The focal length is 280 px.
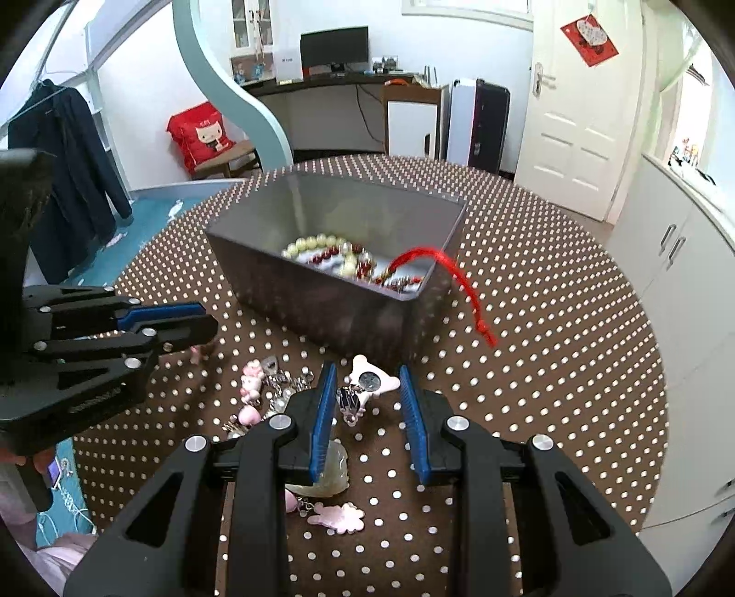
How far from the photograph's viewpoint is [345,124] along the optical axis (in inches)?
77.65

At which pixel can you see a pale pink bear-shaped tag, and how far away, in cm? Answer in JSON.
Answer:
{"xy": [370, 378], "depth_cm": 12.5}

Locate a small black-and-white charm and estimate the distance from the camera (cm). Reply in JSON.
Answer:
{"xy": [348, 402], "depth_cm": 11.8}

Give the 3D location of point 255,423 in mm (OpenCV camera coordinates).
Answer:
(-62, 68, 139)

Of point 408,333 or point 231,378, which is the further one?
point 231,378

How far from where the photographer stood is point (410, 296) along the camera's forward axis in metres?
0.111

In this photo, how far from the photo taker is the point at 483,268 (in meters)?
0.222

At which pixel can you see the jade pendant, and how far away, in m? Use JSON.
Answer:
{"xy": [331, 473], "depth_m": 0.112}

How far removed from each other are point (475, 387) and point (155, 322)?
0.598ft

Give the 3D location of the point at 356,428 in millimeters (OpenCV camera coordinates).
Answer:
(-5, 69, 142)

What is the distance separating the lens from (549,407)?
0.138 meters

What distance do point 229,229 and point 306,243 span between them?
76 mm

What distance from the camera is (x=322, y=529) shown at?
104mm

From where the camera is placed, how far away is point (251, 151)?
4.849ft

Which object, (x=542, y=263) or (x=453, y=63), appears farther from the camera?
(x=453, y=63)

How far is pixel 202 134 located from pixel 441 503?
199.0 centimetres

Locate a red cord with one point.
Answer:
(461, 277)

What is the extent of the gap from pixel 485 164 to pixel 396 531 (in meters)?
1.772

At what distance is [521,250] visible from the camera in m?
0.236

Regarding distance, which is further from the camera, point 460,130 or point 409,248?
point 460,130

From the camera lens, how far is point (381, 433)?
0.140m
